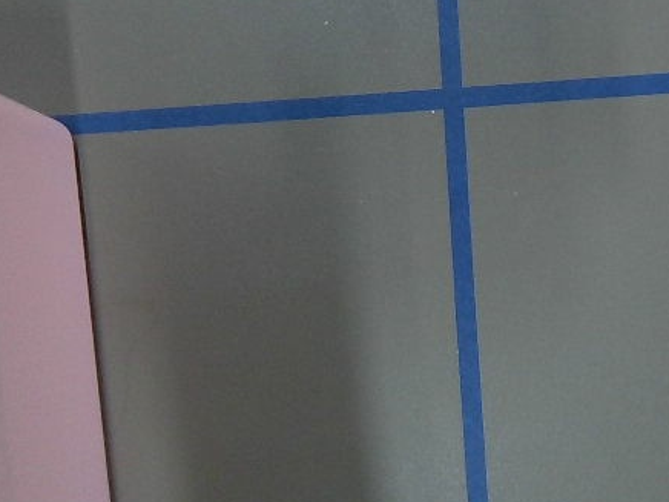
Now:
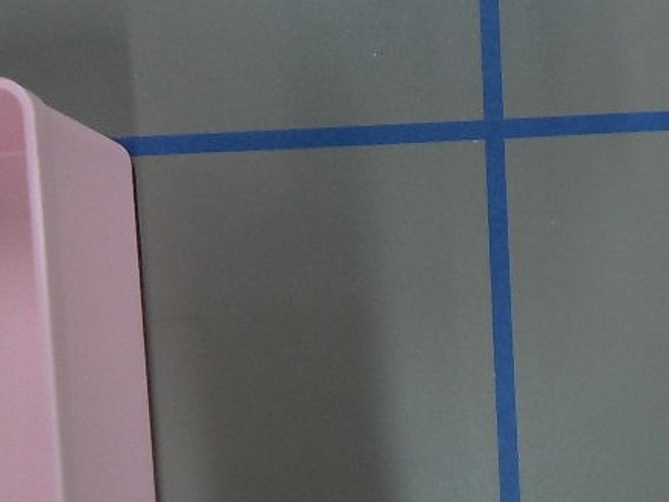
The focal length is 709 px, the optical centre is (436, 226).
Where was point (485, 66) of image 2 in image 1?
[442, 33]
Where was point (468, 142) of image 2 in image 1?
[425, 112]
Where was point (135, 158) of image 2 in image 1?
[77, 137]
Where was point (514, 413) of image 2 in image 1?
[480, 393]
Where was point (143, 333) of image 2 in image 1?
[91, 320]
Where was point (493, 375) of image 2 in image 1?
[457, 354]
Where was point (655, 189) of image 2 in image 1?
[621, 158]
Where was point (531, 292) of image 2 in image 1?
[495, 267]
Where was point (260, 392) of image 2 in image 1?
[215, 377]
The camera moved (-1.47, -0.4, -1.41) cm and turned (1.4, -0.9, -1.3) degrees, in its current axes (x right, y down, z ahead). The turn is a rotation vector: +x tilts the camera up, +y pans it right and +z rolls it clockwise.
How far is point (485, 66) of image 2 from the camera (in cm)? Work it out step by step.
Match in image 1: (442, 33)
Lens distortion: small
Without the rotation = (442, 33) rotated by (-1.4, 0.9, 1.3) degrees = (457, 52)
Parallax in x = 457 - 485 = -28 px
Pixels from centre = 457 - 436 = 21 px
Depth = (focal length × move right - pixels from centre × move ahead) / parallax = (709 × (-1.47) - 21 × (-1.41)) / (-28) = (-1042.23 - (-29.61)) / (-28) = -1012.62 / (-28) = 36.2 cm
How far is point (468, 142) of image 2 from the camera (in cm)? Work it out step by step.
Match in image 1: (425, 112)
Lens distortion: small
Without the rotation = (425, 112) rotated by (-1.4, 0.9, 1.3) degrees = (439, 130)
Parallax in x = 439 - 468 = -29 px
Pixels from centre = 439 - 436 = 3 px
Depth = (focal length × move right - pixels from centre × move ahead) / parallax = (709 × (-1.47) - 3 × (-1.41)) / (-29) = (-1042.23 - (-4.23)) / (-29) = -1038 / (-29) = 35.8 cm
